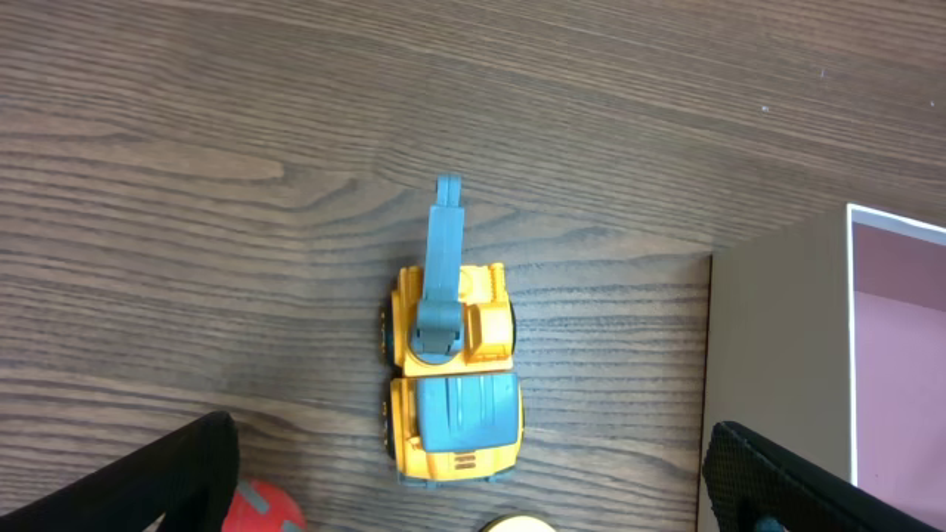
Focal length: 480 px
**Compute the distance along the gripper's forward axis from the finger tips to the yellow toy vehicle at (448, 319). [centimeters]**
about 8.0 cm

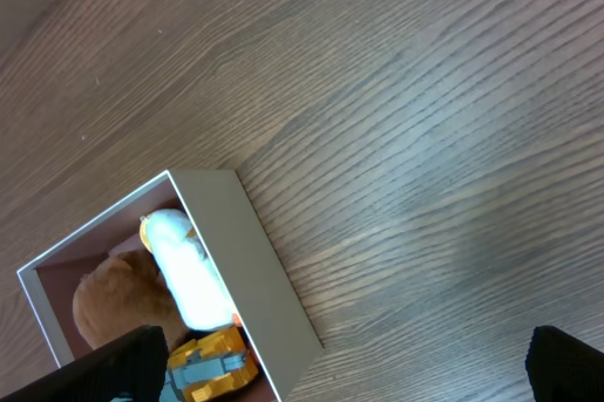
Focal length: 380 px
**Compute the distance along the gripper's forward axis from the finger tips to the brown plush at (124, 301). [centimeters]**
about 19.7 cm

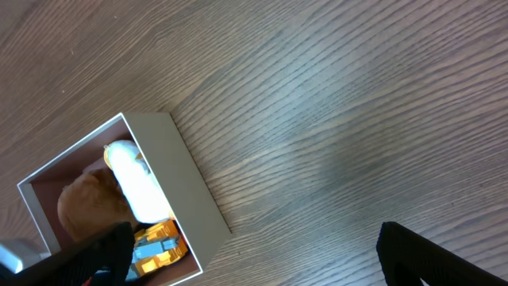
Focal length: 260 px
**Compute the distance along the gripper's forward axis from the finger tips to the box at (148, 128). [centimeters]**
about 21.0 cm

